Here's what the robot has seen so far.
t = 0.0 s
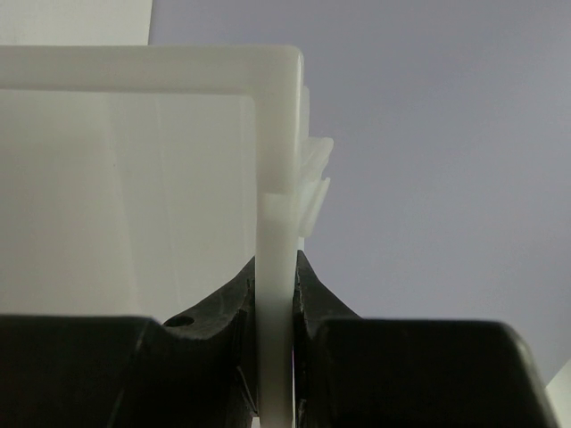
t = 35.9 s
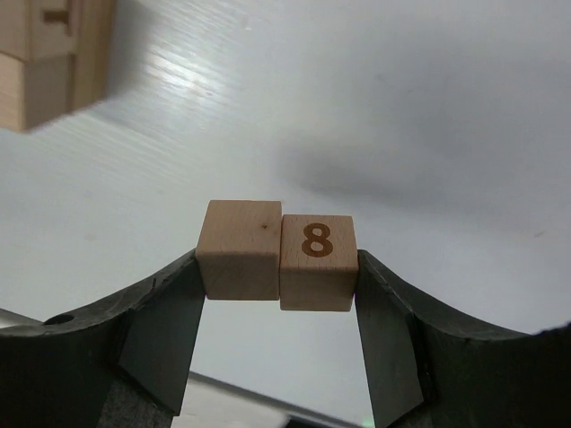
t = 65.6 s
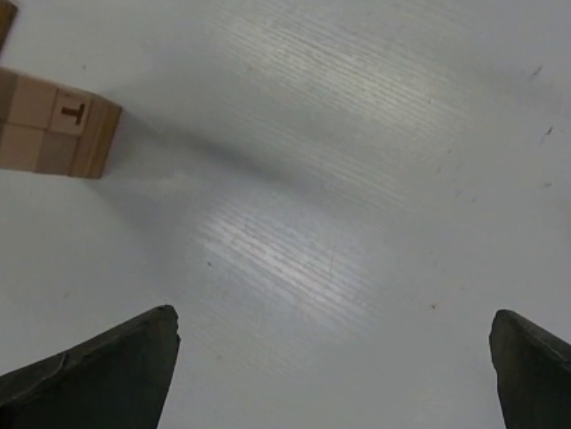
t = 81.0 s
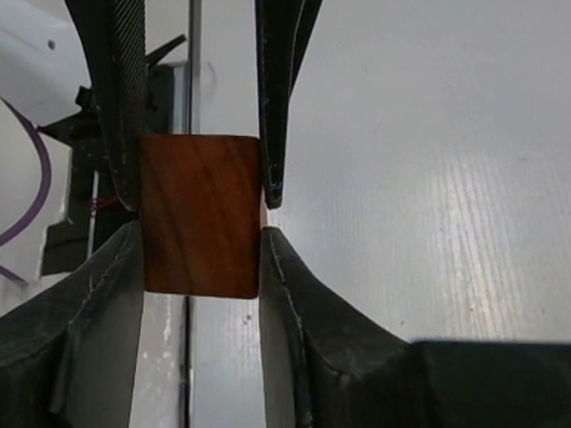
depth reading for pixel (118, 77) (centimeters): 12.3
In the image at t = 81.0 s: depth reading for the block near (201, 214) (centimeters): 13.8
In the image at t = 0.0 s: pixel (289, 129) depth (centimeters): 8.4
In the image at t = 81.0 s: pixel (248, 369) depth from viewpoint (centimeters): 3.4
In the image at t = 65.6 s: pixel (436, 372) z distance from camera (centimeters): 32.9
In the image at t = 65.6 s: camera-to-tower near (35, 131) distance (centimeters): 37.7
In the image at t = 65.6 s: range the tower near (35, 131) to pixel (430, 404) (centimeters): 30.8
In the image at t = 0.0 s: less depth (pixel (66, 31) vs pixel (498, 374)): pixel (498, 374)
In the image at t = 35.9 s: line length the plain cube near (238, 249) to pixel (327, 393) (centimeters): 25.1
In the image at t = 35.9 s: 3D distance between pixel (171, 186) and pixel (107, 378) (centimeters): 16.0
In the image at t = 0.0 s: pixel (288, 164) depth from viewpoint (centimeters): 8.7
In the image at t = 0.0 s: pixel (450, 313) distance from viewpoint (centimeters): 74.4
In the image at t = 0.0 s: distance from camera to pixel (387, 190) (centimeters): 59.9
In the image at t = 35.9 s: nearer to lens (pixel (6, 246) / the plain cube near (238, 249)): plain cube near (238, 249)
